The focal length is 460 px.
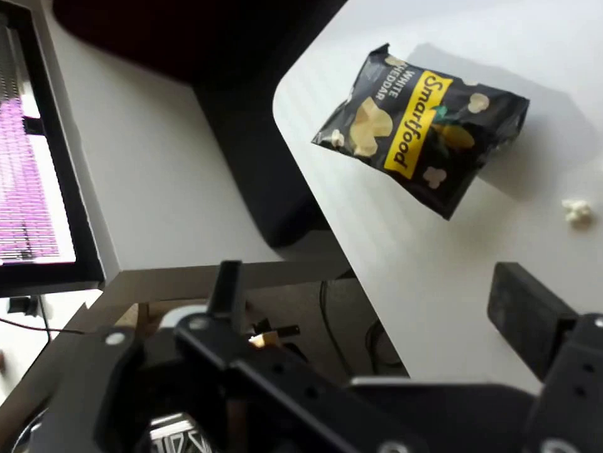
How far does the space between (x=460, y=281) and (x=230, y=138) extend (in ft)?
2.27

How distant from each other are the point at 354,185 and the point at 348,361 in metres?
0.88

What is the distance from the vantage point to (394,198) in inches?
19.34

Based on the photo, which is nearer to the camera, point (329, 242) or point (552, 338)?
point (552, 338)

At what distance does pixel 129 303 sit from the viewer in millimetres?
838

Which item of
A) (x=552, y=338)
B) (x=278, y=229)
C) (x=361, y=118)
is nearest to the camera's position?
(x=552, y=338)

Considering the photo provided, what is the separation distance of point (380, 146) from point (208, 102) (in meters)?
0.75

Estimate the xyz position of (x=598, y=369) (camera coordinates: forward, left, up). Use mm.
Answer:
(92, -58, -28)

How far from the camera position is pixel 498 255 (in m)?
0.43

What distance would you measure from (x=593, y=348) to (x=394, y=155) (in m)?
0.33

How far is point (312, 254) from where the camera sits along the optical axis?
3.453 ft

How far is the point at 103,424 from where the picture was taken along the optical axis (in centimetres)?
8.0

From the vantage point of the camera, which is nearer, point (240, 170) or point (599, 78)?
point (599, 78)

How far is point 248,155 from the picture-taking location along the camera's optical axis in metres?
0.98

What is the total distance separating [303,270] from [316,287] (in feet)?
0.93

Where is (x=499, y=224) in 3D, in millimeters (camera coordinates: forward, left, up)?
(426, -178, 1)

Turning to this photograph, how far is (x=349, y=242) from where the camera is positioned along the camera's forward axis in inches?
20.76

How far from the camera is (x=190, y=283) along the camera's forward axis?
88.0 cm

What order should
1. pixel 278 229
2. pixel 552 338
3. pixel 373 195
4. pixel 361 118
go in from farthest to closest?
pixel 278 229 → pixel 373 195 → pixel 361 118 → pixel 552 338

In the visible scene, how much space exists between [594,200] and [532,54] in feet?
0.44

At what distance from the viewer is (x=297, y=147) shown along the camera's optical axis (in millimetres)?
574

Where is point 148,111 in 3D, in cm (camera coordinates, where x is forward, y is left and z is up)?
(97.6, 32.9, 24.6)

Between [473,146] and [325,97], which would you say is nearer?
[473,146]
